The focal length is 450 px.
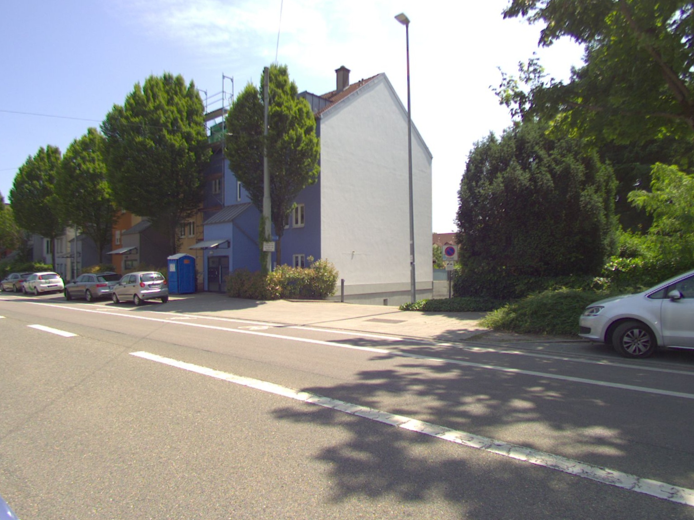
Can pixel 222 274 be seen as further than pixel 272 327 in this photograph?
Yes

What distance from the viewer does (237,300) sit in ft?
71.6

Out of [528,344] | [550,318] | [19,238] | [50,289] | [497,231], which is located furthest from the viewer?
[19,238]

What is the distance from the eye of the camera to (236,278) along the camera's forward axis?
71.7 feet

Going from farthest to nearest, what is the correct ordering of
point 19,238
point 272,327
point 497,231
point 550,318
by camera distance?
point 19,238
point 497,231
point 272,327
point 550,318

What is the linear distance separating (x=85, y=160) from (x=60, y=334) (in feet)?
95.9

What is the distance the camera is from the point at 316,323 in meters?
13.3

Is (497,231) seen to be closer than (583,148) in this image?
No

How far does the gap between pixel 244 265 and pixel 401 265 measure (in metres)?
10.2

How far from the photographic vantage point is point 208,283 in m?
26.2

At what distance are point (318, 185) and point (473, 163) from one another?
9.46 meters

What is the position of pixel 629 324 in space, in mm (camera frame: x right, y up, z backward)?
(4847, -1087, -7907)

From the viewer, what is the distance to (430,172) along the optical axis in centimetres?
3257

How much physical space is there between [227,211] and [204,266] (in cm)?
343

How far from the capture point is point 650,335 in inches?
308

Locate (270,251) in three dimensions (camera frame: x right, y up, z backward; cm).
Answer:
(-361, 38, -2103)

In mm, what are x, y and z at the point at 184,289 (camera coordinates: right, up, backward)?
(-9172, -1603, -25098)

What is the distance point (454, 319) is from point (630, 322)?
5.51m

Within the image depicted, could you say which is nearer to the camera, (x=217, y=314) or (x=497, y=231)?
(x=497, y=231)

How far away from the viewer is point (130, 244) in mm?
32740

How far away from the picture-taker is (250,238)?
25.4 metres

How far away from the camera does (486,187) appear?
15288 millimetres

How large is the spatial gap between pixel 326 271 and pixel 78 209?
73.4ft
